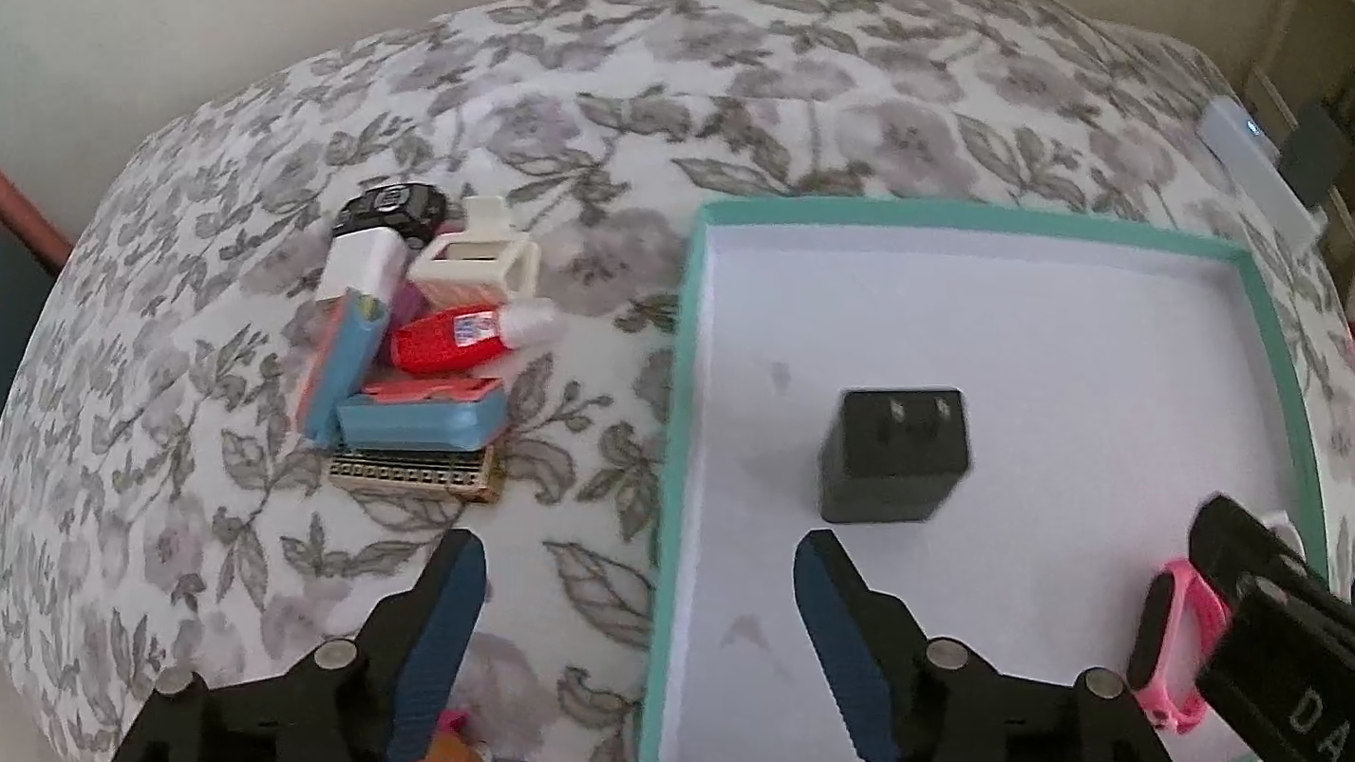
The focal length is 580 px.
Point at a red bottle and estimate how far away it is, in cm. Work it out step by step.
Location: (456, 340)
Endpoints: (469, 305), (482, 363)
Size in the image = sqrt((482 - 469)^2 + (363 - 305)^2) = 59 px
Physical size ≈ 2.6 cm
Distance = focal length * physical size / size in the image = 580 * 2.6 / 59 = 25.6 cm
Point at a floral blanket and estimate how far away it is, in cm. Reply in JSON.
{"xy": [160, 519], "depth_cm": 26.1}
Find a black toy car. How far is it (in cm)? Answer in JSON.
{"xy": [413, 211], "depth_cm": 28.0}
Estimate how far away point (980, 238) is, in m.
0.213
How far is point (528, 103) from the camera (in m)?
0.324
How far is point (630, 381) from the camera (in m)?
0.236
